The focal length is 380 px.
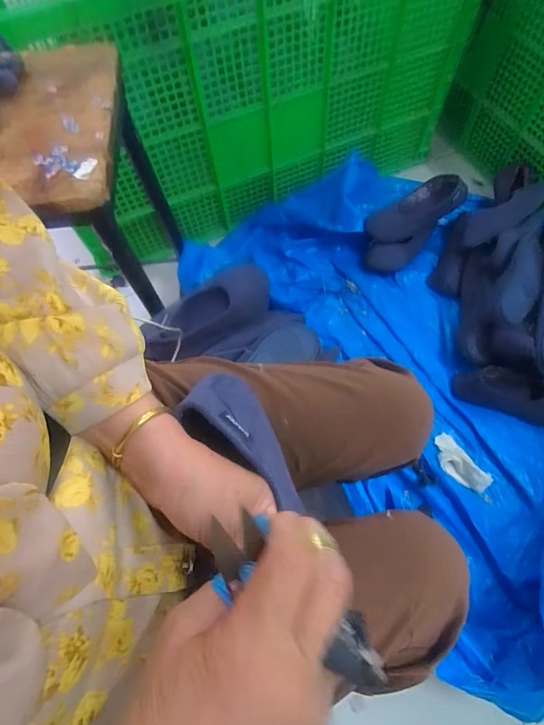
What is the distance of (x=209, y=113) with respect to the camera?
31.62 inches

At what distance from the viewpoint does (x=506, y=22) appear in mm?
895

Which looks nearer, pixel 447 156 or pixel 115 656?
pixel 115 656

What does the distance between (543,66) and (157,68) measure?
871 mm

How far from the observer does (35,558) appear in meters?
0.16

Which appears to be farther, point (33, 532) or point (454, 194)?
point (454, 194)

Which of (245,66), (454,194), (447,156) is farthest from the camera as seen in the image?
(447,156)

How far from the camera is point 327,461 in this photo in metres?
0.34

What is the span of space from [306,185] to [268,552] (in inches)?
41.34

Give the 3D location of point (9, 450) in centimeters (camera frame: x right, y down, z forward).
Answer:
(-11.2, 3.9, 16.2)

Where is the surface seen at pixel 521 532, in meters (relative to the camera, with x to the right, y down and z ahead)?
(0.484, 0.333, 0.703)

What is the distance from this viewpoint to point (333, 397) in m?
0.35

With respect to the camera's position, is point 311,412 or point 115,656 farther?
point 311,412

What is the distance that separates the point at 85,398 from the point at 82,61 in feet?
1.73

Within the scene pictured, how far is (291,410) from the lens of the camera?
0.35m

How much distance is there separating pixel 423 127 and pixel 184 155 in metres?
0.69

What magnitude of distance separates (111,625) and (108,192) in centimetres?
42.2

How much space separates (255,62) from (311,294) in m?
0.48

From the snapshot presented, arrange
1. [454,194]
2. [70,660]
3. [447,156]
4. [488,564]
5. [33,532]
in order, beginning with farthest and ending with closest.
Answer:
[447,156]
[454,194]
[488,564]
[70,660]
[33,532]

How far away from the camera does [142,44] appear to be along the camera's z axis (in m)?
0.65

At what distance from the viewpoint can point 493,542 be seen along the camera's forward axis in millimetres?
687

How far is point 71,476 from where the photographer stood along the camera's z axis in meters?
0.23

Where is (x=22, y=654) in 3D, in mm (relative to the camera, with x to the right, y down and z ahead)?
(-101, 119, 148)
